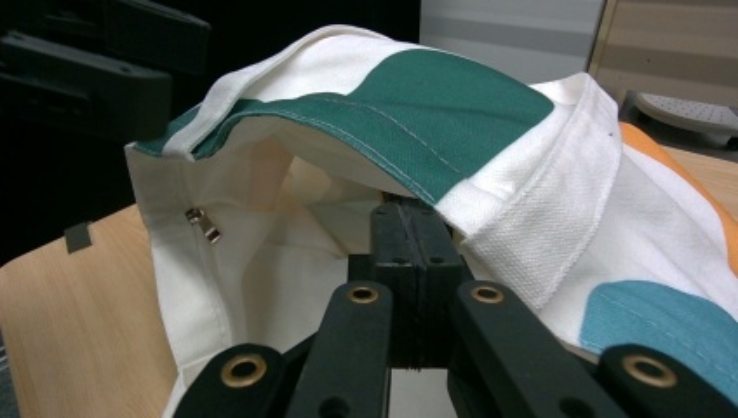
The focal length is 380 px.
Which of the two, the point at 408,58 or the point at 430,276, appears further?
the point at 408,58

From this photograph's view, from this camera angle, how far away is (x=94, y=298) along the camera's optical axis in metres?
0.321

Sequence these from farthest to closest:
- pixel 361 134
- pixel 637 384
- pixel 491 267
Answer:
1. pixel 361 134
2. pixel 491 267
3. pixel 637 384

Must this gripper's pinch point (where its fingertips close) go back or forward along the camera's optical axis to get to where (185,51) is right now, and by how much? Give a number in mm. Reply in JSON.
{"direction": "forward", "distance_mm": 58}

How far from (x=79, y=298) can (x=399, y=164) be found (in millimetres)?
336

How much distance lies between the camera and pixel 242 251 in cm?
24.8

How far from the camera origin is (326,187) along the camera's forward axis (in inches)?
12.29

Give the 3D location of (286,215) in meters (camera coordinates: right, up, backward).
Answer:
(-0.065, -0.005, -0.300)

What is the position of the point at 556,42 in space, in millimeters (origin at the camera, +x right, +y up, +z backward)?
(655, 579, -1312)

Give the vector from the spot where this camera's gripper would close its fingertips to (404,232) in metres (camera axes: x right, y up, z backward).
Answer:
(0.000, 0.001, 0.019)

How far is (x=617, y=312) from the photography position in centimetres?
11.7

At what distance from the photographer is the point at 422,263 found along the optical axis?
3.13 inches

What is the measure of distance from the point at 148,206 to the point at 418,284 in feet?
0.680

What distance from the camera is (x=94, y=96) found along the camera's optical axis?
89 millimetres

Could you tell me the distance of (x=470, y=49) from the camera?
1.539 m

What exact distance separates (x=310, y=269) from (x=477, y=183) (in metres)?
0.194

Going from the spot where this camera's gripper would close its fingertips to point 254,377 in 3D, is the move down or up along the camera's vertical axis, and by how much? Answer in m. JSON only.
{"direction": "down", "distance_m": 0.018}

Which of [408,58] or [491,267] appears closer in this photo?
[491,267]

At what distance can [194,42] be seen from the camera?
169 millimetres

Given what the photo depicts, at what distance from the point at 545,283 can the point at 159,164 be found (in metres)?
0.204

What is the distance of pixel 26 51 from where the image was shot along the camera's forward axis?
0.274 ft

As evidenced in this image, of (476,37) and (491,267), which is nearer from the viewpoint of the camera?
(491,267)

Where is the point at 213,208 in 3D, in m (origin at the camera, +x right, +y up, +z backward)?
(-0.098, 0.000, -0.240)

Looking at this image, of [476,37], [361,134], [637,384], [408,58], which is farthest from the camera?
[476,37]

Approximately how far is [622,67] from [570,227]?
1450mm

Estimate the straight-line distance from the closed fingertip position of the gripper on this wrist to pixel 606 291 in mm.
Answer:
75

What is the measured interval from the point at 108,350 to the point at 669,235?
1.168 ft
